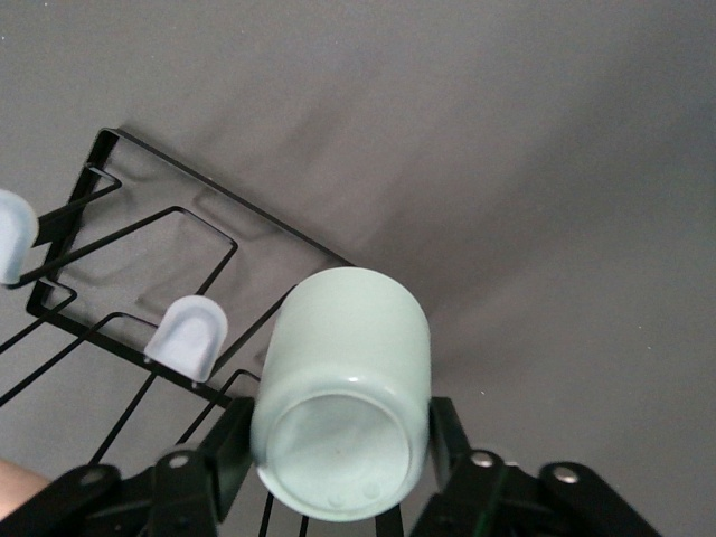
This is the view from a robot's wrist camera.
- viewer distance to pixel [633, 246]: 0.292 metres
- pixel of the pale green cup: [341, 396]
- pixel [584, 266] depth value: 0.294 metres
